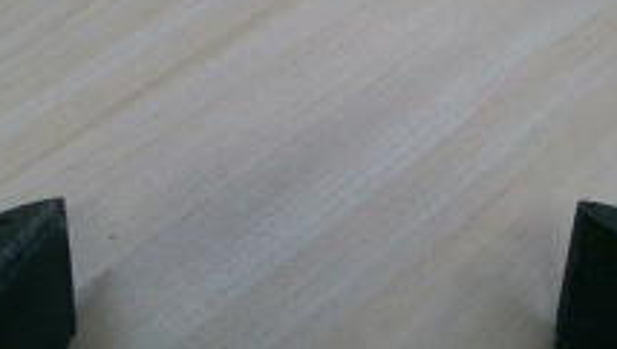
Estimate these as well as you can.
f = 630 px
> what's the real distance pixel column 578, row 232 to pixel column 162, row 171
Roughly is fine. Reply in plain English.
~7 cm
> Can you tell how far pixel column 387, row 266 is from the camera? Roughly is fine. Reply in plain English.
It's roughly 11 cm from the lens.
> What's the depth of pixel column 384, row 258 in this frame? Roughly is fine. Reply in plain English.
It's roughly 11 cm from the lens.
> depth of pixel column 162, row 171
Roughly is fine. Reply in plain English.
12 cm or so.
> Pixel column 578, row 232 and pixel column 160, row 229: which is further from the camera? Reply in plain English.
It's pixel column 160, row 229.
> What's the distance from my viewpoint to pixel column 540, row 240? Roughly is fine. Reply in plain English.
Pixel column 540, row 240 sits about 12 cm away.
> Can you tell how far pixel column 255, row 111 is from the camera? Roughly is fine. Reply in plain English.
The depth is 13 cm.
